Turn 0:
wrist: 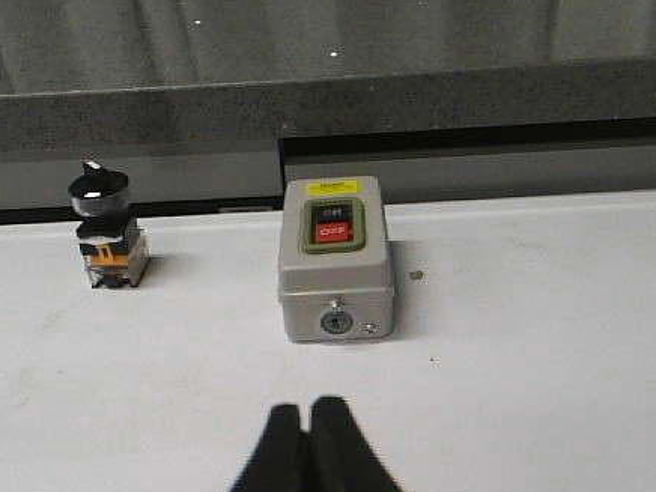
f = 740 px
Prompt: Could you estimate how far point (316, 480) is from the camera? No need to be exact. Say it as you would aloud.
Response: nine centimetres

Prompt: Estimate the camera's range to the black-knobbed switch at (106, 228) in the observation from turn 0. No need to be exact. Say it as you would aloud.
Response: forty-three centimetres

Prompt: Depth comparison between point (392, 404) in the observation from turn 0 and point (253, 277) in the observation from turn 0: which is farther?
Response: point (253, 277) in the observation from turn 0

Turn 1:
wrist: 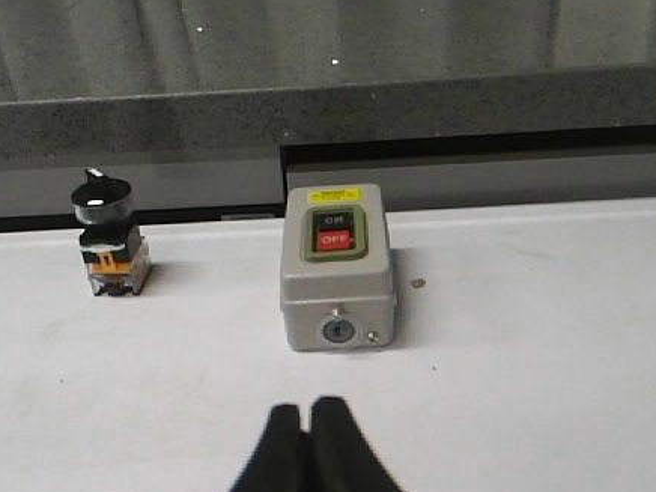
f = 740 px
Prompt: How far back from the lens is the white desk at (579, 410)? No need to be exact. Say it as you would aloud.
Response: thirty-five centimetres

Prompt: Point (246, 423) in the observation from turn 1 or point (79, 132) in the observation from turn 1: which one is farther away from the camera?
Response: point (79, 132) in the observation from turn 1

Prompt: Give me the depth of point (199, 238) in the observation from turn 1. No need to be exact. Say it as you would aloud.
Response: fifty-one centimetres

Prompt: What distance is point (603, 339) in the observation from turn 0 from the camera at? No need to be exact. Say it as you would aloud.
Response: thirty-eight centimetres

